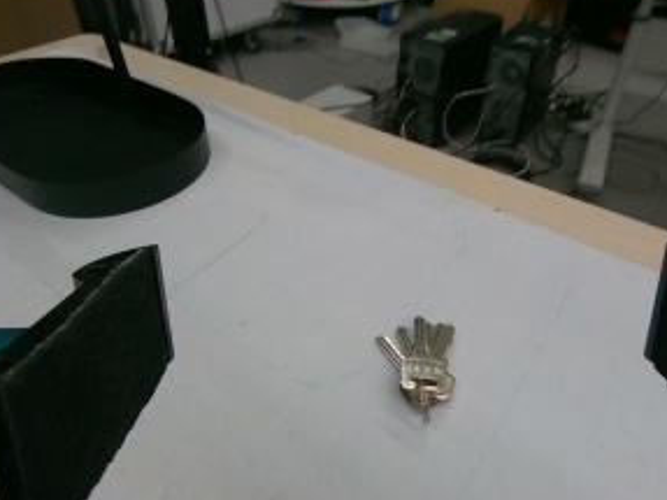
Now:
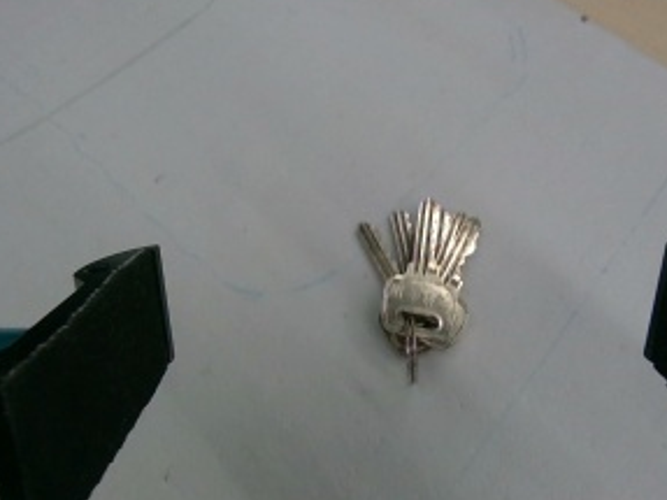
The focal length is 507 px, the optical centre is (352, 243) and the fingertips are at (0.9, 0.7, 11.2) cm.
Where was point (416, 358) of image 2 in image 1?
[427, 409]
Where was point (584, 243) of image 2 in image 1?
[522, 333]
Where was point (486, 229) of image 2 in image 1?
[458, 331]
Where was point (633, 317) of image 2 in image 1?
[564, 373]
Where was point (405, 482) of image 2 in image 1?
[434, 488]
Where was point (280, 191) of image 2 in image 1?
[322, 323]
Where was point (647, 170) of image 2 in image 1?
[554, 290]
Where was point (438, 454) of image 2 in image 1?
[452, 468]
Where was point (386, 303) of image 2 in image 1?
[402, 376]
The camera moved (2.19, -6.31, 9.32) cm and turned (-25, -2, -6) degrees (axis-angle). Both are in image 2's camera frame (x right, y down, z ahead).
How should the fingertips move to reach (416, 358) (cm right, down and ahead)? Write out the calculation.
Same point in image 1: (427, 409)
Lens distortion: small
With the camera's turn undone = (427, 409) rotated by (25, 2, 6) degrees = (436, 190)
Disparity in y = 190 − 358 = -168 px
Pixels from centre = 190 − 243 = -53 px
Depth = (focal length × move down − pixels from centre × move ahead) / disparity = (507 × (-6.31) − (-53) × 9.32) / (-168) = (-3199.17 − (-493.96)) / (-168) = -2705.21 / (-168) = 16.1 cm
Right of the camera = (x − centre x) × depth / focal length = (416 − 352) × 16.1 / 507 = 2.0 cm
Down from the camera = (y − centre y) × depth / focal length = (358 − 243) × 16.1 / 507 = 3.7 cm
From the fingertips = (right, down, depth) − fingertips = (2.0, 3.7, 16.1) − (0.9, 0.7, 11.2) = (1.1, 3.0, 4.9) cm
Is that point where the fingertips would close? no
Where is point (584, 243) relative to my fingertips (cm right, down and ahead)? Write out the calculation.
Same point in image 1: (522, 333)
Lens distortion: small
With the camera's turn undone = (522, 333) rotated by (25, 2, 6) degrees = (545, 127)
Disparity in y = 127 − 243 = -116 px
Pixels from centre = 127 − 243 = -116 px
Depth = (focal length × move down − pixels from centre × move ahead) / disparity = (507 × (-6.31) − (-116) × 9.32) / (-116) = (-3199.17 − (-1081.12)) / (-116) = -2118.05 / (-116) = 18.3 cm
Right of the camera = (x − centre x) × depth / focal length = (584 − 352) × 18.3 / 507 = 8.4 cm
Down from the camera = (y − centre y) × depth / focal length = (243 − 243) × 18.3 / 507 = 0.0 cm
From the fingertips = (right, down, depth) − fingertips = (8.4, 0.0, 18.3) − (0.9, 0.7, 11.2) = (7.5, -0.7, 7.1) cm
Is that point where the fingertips would close? no
